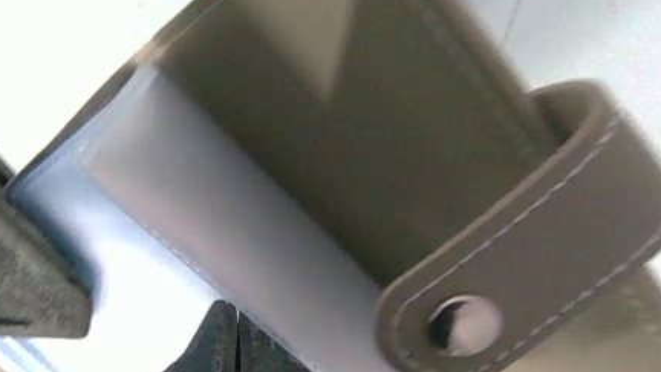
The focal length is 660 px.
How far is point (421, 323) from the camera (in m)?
0.090
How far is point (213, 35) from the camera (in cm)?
10.0
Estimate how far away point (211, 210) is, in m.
0.100
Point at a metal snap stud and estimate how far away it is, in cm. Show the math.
Location: (462, 325)
Endpoints: (427, 326), (502, 326)
Size in the image = 502 − 427 = 75 px
True size ≈ 1.0 cm
Distance from the camera = focal length × true size / size in the image = 660 × 1.0 / 75 = 8.8 cm
